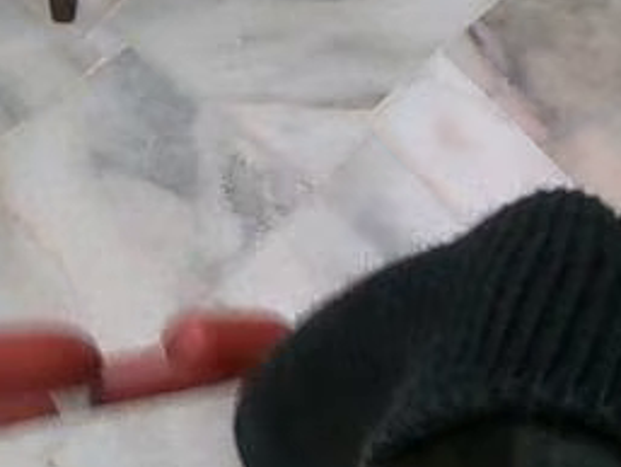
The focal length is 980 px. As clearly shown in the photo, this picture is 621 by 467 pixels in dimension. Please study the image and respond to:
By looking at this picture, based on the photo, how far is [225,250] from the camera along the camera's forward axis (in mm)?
925

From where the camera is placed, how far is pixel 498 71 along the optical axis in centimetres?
100.5

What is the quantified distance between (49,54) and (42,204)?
0.170 m

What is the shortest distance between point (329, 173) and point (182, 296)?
0.183 metres

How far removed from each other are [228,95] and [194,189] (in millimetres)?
111

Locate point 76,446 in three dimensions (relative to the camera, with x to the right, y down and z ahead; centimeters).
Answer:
(-19.3, 18.0, 85.4)

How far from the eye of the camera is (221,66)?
1019 mm

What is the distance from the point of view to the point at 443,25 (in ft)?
3.400

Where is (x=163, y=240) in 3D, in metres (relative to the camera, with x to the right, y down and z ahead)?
(-0.131, 0.007, 0.934)

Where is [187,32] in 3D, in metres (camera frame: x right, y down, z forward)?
(-0.121, -0.205, 1.042)

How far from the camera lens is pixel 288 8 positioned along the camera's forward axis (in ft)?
3.454

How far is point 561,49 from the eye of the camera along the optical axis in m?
1.016

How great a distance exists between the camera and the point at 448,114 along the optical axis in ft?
3.222

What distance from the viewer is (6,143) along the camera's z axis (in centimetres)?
98.8

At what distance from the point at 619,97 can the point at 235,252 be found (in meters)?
0.427

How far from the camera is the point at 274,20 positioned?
1.045 meters
